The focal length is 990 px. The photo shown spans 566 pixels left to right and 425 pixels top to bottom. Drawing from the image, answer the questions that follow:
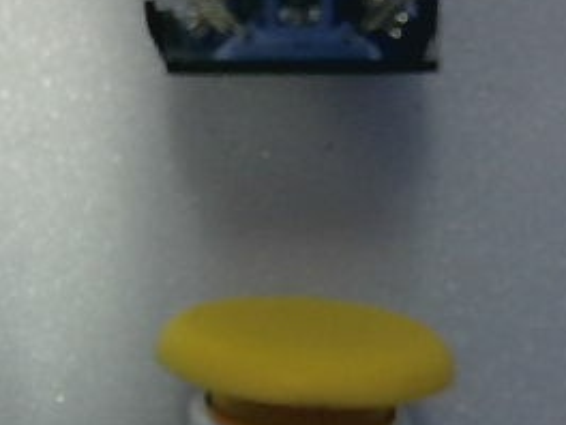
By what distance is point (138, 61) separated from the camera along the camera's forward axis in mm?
144

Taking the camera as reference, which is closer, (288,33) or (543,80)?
(288,33)

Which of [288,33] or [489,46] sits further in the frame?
[489,46]

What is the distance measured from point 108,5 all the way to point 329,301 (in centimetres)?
5.4

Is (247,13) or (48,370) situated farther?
(48,370)

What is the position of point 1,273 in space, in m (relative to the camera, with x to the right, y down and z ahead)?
(-0.042, 0.009, 0.145)

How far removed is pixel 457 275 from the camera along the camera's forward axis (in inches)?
5.96

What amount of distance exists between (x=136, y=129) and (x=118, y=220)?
14 millimetres

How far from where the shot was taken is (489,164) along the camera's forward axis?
0.493 feet

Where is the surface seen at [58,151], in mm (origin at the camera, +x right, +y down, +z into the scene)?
(-33, -9, 145)

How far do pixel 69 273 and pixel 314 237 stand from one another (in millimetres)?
37

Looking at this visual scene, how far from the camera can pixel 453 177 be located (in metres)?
0.15

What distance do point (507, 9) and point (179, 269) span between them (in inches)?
2.39

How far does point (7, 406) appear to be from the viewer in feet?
0.48

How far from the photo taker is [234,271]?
14.8 cm

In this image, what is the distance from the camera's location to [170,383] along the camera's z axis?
0.15 meters

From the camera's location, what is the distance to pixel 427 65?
4.76 inches

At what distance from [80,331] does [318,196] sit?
0.04 metres

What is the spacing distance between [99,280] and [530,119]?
68 millimetres

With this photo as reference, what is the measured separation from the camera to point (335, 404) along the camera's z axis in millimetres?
124

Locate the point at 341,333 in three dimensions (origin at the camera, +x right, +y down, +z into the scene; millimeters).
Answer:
(8, 17, 137)
